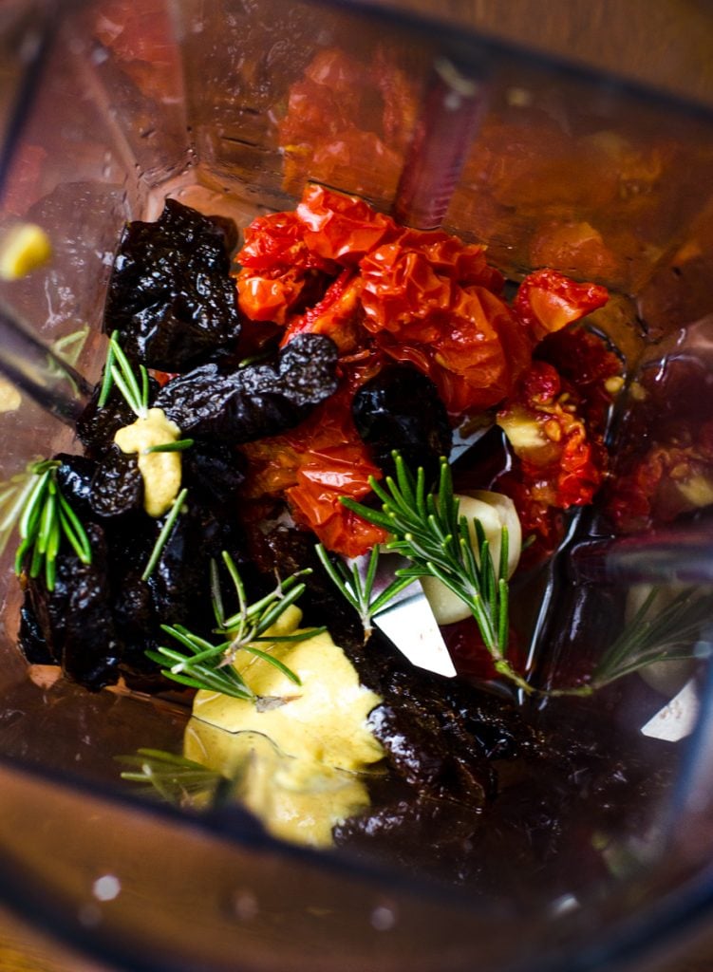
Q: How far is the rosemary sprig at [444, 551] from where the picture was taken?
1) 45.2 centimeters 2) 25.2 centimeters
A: 2
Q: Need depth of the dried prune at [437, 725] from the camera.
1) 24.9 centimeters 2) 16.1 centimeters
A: 1
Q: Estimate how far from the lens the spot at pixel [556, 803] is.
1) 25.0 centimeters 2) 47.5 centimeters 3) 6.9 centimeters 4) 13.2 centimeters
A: 1
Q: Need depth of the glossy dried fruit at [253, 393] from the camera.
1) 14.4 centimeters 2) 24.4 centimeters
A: 2
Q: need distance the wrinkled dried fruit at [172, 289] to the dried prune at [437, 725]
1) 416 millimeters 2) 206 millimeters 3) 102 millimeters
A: 3
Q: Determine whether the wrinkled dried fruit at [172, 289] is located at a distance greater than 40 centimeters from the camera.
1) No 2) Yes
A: 1
